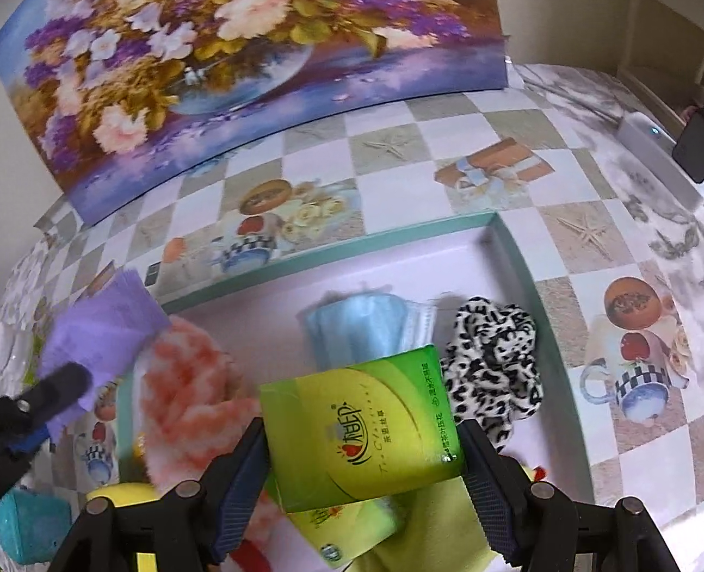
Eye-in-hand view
In this image, the depth of the green tissue pack seen at x=361, y=427 is roughly 10 cm.
Comparing the pink fluffy cloth seen at x=187, y=397 with the blue face mask seen at x=361, y=327, the nearer to the camera is the pink fluffy cloth.
From the lens, the tray seen at x=334, y=256 is about 22 cm away.
